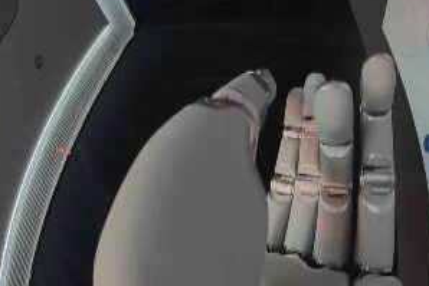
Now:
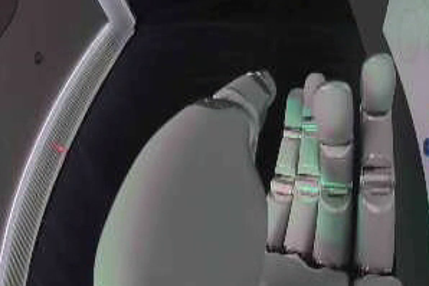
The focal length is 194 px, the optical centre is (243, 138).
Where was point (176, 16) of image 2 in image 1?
[176, 17]
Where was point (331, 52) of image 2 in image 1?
[331, 51]
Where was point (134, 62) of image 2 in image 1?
[134, 64]
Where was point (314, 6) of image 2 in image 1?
[314, 6]
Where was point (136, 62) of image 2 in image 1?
[136, 64]
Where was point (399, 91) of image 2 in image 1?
[399, 90]
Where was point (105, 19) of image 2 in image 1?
[105, 21]
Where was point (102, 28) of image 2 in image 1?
[102, 30]
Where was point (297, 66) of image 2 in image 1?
[297, 66]
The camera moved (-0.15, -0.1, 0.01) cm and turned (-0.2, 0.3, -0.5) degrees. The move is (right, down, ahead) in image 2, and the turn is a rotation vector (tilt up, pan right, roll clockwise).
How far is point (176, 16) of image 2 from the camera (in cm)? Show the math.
Same point in image 1: (176, 17)
Lens distortion: too large to triangulate
Depth ≈ 126.9 cm
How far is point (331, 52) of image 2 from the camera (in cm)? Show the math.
Same point in image 1: (331, 51)
Lens distortion: too large to triangulate
Depth ≈ 79.7 cm
